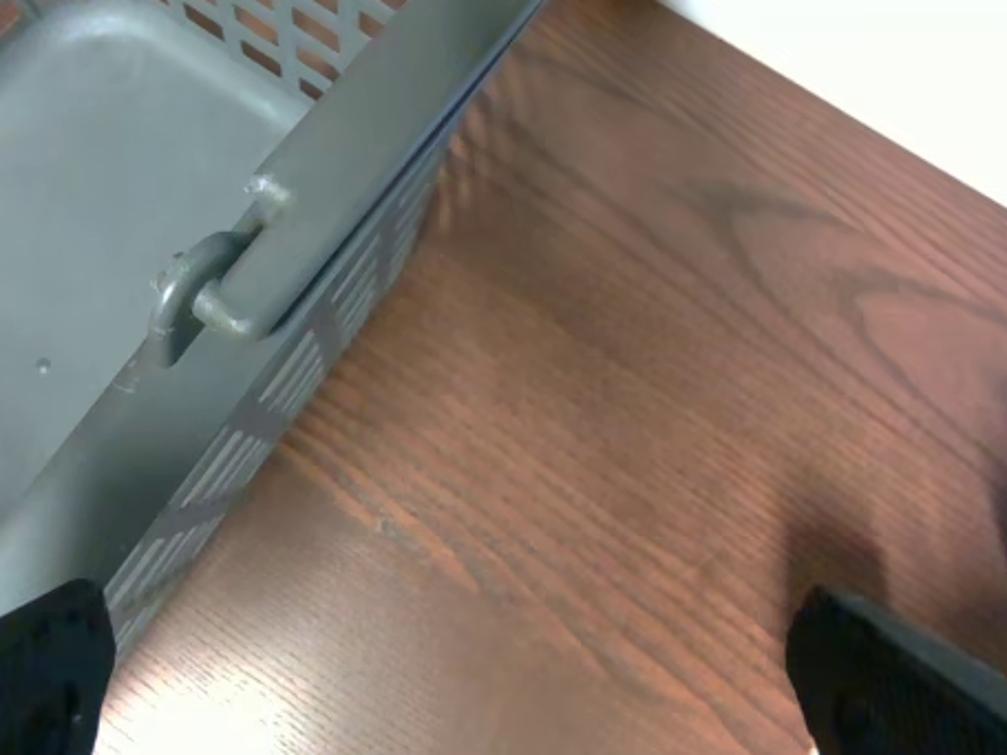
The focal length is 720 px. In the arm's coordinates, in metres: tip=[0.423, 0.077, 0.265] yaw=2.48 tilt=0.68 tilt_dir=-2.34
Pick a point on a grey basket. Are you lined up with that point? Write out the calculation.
Grey basket: pixel (20, 400)
Spot straight below the gripper: (395, 556)
Gap right in the picture ≈ -0.190 m
Gap up in the picture ≈ 0.073 m
Picture right, in the arm's axes = (cos(yaw), sin(yaw)) = (cos(2.48), sin(2.48)) = (-0.789, 0.614)
Picture up, in the arm's axes = (-sin(yaw), cos(yaw)) = (-0.614, -0.789)
Move = gap right * picture right + gap up * picture up = -0.190 * (-0.789, 0.614) + 0.073 * (-0.614, -0.789) = (0.105, -0.174) m
Goal = tip + move = (0.423, 0.077) + (0.105, -0.174) = (0.528, -0.097) m
Distance to move = sqrt(0.105^2 + (-0.174)^2) = 0.203 m
Lined up (within 0.02 m)? 0.203 >= 0.02, so no
